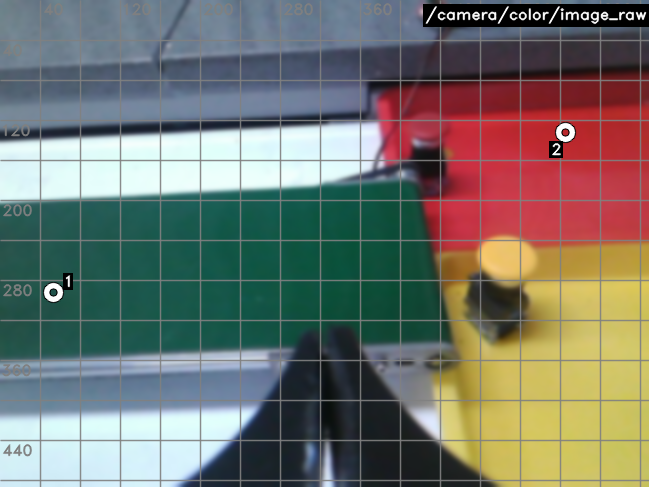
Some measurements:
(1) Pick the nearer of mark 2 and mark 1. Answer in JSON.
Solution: {"estimate": "mark 1"}
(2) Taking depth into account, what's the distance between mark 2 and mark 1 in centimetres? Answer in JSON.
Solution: {"estimate_cm": 50.3}
